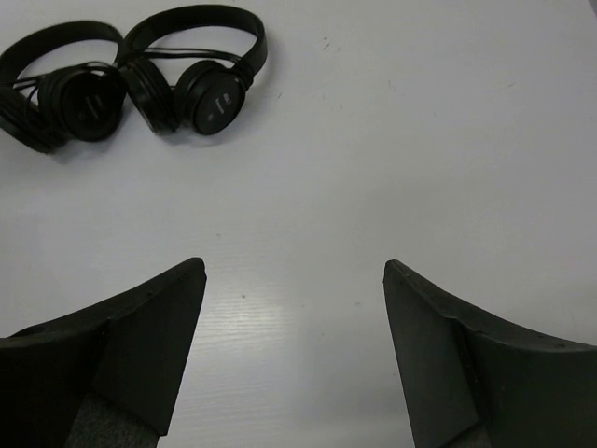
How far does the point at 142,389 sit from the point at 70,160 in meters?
0.365

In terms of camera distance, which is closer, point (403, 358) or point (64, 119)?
point (403, 358)

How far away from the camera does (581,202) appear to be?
0.326 m

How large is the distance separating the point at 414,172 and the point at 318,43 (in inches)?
7.25

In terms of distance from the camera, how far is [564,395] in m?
0.050

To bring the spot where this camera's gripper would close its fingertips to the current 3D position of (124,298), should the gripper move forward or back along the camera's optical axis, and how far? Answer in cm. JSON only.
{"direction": "back", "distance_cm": 4.9}

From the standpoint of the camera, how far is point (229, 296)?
12.67 inches

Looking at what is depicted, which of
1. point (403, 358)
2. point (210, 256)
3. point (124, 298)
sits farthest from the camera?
point (210, 256)

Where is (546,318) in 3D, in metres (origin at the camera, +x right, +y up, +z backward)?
(0.197, -0.080, -0.297)

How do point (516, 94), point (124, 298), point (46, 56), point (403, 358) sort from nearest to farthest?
1. point (124, 298)
2. point (403, 358)
3. point (516, 94)
4. point (46, 56)

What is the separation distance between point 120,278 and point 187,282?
0.242m

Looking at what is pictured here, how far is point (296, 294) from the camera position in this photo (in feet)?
1.044

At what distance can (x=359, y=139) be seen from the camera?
1.187 feet

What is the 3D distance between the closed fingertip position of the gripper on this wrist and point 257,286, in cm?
18.2

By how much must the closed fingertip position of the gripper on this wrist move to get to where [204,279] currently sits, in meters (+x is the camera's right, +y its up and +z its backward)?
(-0.037, -0.005, -0.004)

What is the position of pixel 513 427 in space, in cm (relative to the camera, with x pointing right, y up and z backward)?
(3.5, -3.5, -6.1)

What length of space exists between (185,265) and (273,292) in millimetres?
191

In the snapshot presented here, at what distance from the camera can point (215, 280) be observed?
0.327 meters

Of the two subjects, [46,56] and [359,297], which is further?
[46,56]

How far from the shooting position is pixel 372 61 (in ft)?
1.284

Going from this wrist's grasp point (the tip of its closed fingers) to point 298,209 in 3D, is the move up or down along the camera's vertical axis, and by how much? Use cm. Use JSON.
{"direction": "up", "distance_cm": 3.0}

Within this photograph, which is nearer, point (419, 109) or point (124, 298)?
point (124, 298)

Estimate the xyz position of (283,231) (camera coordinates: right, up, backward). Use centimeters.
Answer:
(-2.2, -1.0, -33.7)

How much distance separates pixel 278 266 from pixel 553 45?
0.369m

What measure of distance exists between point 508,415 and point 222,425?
0.282m

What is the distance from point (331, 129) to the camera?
36.8 cm

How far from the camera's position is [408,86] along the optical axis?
37.8cm
